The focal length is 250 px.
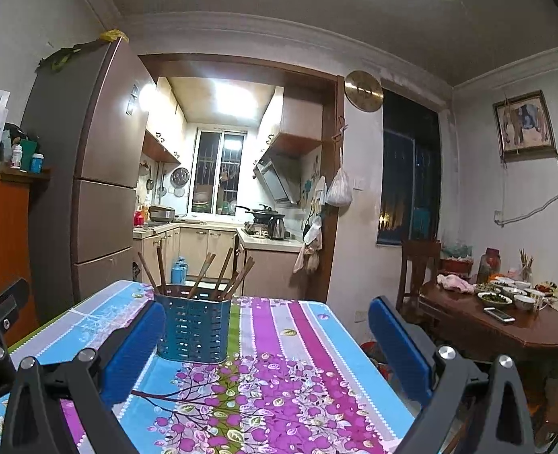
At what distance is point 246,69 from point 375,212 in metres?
1.421

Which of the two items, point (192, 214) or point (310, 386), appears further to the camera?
point (192, 214)

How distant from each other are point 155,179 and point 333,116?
8.782 ft

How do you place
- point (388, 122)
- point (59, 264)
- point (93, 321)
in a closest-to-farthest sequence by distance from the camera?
point (93, 321) < point (59, 264) < point (388, 122)

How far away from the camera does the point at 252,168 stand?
12.256 ft

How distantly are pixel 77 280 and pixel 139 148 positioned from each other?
841 millimetres

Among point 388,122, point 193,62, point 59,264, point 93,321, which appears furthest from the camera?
point 388,122

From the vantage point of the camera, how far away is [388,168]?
1.807 meters

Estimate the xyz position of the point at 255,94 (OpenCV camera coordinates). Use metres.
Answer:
(-0.251, -1.484, 2.487)

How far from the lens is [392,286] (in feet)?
5.992

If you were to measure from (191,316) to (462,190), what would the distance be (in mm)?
2478

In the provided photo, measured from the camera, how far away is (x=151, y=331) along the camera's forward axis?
93mm

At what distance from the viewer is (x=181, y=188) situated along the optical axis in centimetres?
343.6

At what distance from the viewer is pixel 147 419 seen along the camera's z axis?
23.5cm

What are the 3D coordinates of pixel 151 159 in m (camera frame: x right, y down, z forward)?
(-1.727, -0.933, 2.951)

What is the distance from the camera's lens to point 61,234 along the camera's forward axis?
2.403 ft

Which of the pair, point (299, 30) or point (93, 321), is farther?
point (299, 30)

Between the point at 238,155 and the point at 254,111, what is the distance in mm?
895

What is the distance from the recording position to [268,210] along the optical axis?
260.0cm

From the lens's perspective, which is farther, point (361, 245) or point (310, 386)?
point (361, 245)

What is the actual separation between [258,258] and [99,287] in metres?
1.169

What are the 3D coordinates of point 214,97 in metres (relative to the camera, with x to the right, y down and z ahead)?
(-0.756, -1.551, 2.594)

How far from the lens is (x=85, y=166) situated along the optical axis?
75.3cm
